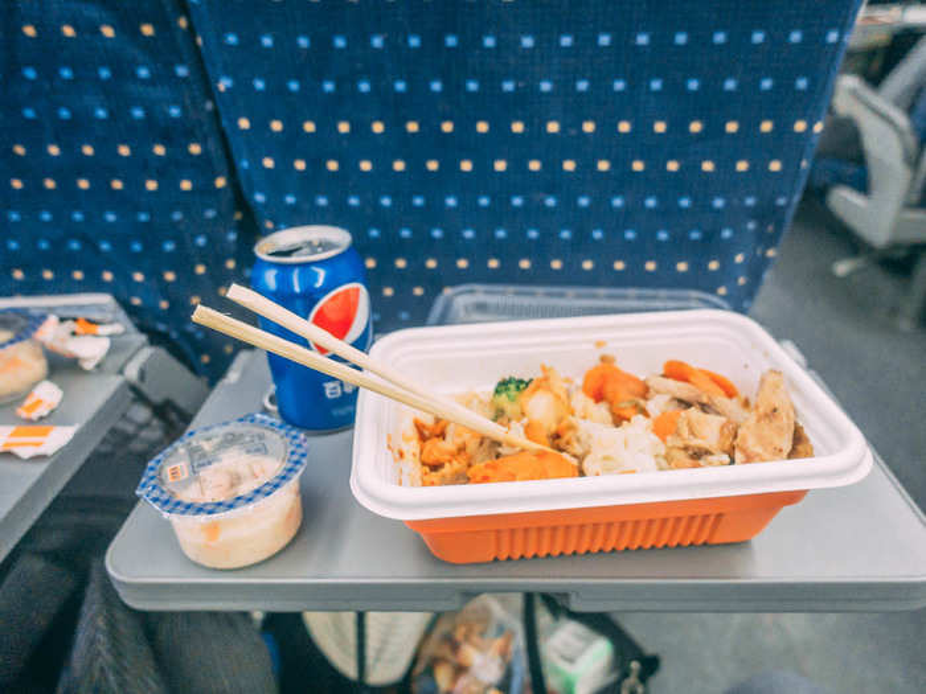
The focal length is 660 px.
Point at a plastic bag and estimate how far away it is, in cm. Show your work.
Location: (474, 651)
Opposite edges: (412, 685), (520, 625)
Apparent size = √((520 − 412)² + (685 − 625)²) = 124 px
Physical size ≈ 9.5 cm
Depth = focal length × physical size / apparent size = 660 × 9.5 / 124 = 50.6 cm
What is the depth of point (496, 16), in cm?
36.9
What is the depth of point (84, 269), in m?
0.475
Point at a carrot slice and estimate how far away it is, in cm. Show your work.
Location: (523, 468)
Opposite edges: (467, 472), (573, 464)
Apparent size = √((573 − 467)² + (472 − 464)²) = 106 px
Physical size ≈ 4.8 cm
Depth = focal length × physical size / apparent size = 660 × 4.8 / 106 = 29.9 cm
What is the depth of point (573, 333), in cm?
39.0
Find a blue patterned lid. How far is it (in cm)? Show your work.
Location: (224, 467)
Opposite edges: (136, 493), (306, 440)
Apparent size = √((306 − 136)² + (493 − 440)²) = 178 px
Physical size ≈ 8.4 cm
Depth = focal length × physical size / apparent size = 660 × 8.4 / 178 = 31.1 cm
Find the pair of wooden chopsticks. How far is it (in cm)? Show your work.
Location: (339, 369)
Opposite edges: (199, 306), (548, 448)
Apparent size = √((548 − 199)² + (448 − 306)²) = 377 px
Physical size ≈ 16.4 cm
Depth = focal length × physical size / apparent size = 660 × 16.4 / 377 = 28.7 cm
